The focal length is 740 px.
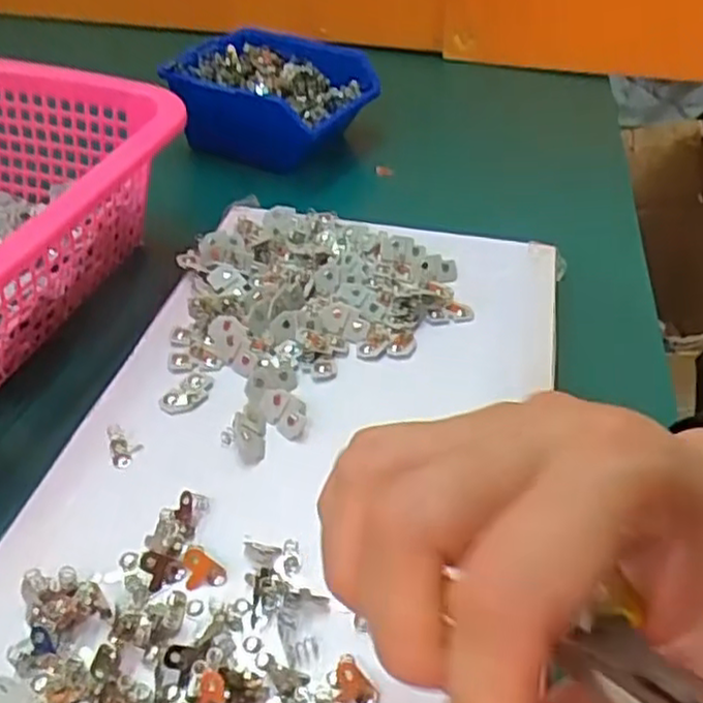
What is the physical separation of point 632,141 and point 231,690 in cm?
98.6

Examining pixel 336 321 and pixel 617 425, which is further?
pixel 336 321

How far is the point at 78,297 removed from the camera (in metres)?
0.410

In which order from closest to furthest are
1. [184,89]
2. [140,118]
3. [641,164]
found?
[140,118] < [184,89] < [641,164]

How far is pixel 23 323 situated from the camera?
0.359 m

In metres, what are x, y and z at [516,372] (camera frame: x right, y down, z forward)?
(0.086, 0.011, 0.383)

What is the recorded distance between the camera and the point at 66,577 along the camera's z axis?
0.263 metres

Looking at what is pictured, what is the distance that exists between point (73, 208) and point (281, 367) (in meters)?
0.145

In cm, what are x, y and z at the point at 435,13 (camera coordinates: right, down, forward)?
(9.8, -39.2, 85.7)

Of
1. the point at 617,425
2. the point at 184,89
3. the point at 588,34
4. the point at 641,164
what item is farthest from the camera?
the point at 641,164

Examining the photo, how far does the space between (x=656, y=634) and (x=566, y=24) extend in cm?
72.3

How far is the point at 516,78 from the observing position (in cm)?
74.9

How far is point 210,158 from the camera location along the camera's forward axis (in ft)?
1.909

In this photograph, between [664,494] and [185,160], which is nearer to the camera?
[664,494]

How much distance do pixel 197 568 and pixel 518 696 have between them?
16.5 cm

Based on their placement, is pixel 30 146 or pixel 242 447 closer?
pixel 242 447

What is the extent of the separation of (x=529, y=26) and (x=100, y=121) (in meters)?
0.502

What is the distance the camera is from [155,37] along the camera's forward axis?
82.4 cm

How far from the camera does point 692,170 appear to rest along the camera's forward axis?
1053mm

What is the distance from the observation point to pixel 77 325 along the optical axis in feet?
1.366

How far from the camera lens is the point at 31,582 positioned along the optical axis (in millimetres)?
260

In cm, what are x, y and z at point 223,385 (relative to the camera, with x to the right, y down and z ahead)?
(-6.1, 1.6, 35.0)

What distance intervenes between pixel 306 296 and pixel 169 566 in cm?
16.9
